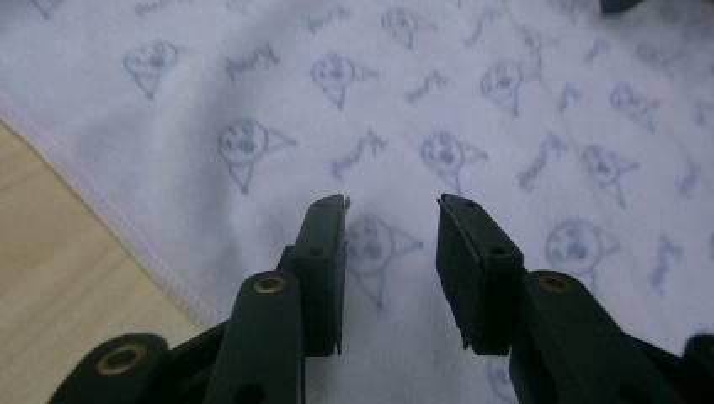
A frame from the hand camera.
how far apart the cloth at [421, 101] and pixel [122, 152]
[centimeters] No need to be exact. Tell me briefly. Straight line: 13 centimetres.
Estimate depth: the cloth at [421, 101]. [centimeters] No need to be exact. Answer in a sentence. The depth is 18 centimetres.
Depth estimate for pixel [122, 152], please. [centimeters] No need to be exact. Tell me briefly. Roughly 13 centimetres from the viewpoint.
